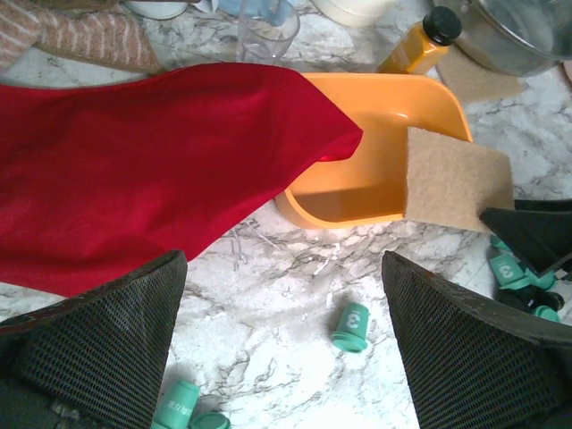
How far would my fingertips travel in a straight line to get to the cloth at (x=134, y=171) in mm?
Answer:
221 millimeters
Project the fingertip-to-capsule vector onto the approach axis: how long is it in mm?
Answer:
54 millimeters
which way to nudge the arm for the capsule, left or right
Answer:
right
